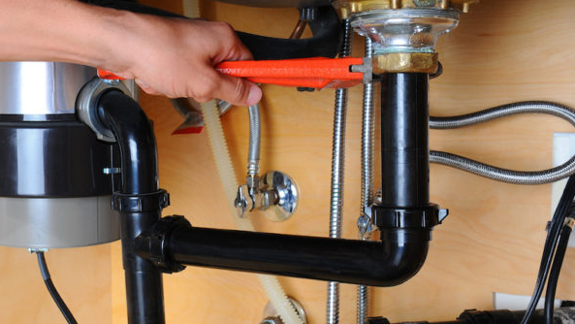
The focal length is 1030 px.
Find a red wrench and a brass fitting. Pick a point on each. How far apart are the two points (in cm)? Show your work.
Red wrench: at (295, 71), depth ≈ 77.6 cm
Brass fitting: at (404, 1), depth ≈ 77.8 cm
Gap in the image plane ≈ 9.8 cm
Depth gap = 77.8 - 77.6 = 0.2 cm
Distance = sqrt(gap in the image plane^2 + depth gap^2) = sqrt(9.8^2 + 0.2^2) = 9.8 cm
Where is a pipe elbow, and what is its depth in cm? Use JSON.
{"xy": [131, 141], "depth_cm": 89.6}
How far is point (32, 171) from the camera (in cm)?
94.2
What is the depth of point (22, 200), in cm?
96.9
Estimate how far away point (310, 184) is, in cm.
113.4
